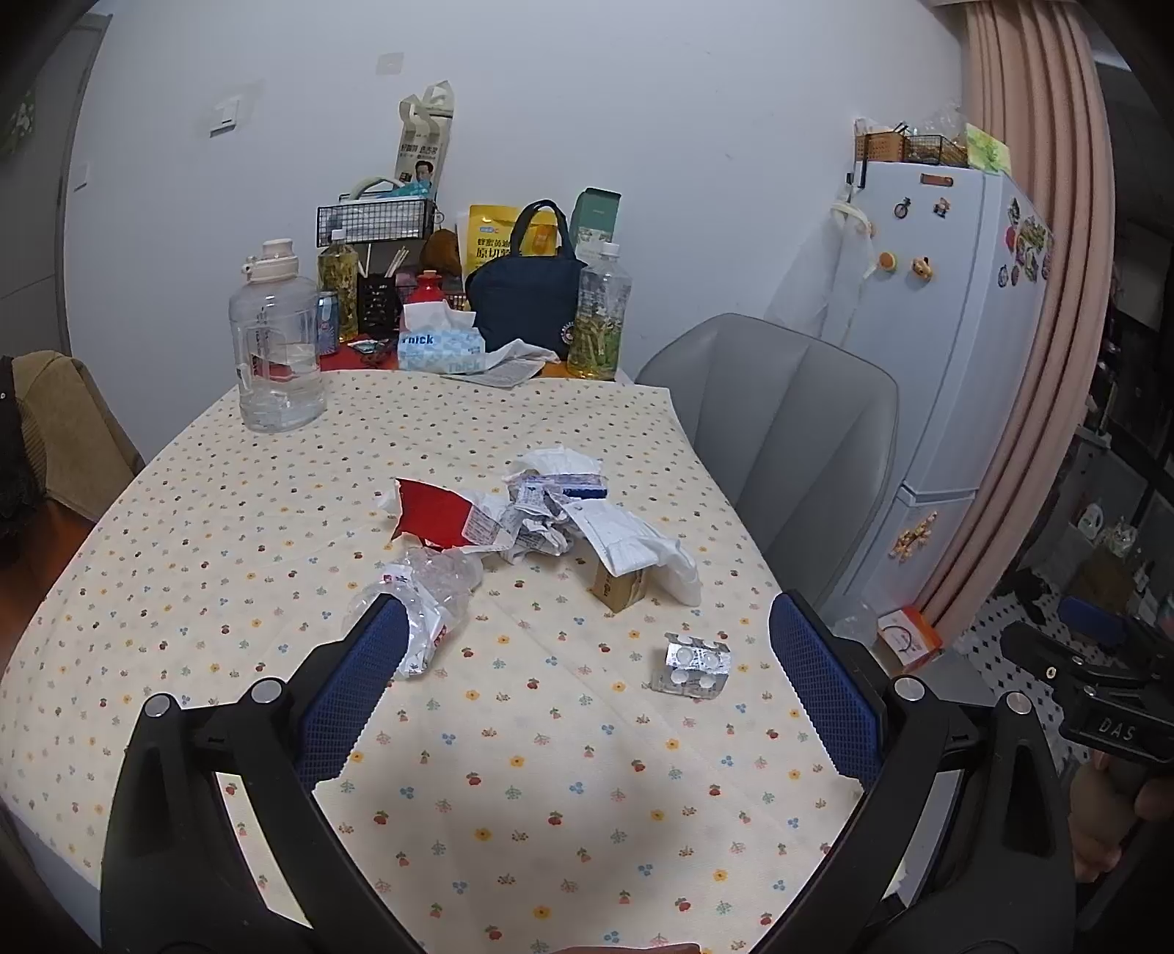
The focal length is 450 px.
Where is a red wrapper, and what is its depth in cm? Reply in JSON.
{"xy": [436, 517], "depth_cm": 32.1}
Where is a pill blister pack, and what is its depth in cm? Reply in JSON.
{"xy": [694, 664], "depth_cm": 24.4}
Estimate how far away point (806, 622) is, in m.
0.09
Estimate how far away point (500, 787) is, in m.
0.19
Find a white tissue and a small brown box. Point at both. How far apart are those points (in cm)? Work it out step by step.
White tissue: at (646, 551), depth ≈ 28.7 cm
Small brown box: at (621, 587), depth ≈ 30.0 cm
Gap in the image plane ≈ 3.1 cm
Depth gap = 30.0 − 28.7 = 1.3 cm
Total distance = √(gap in the image plane² + depth gap²) = √(3.1² + 1.3²) = 3.4 cm
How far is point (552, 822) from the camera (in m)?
0.17
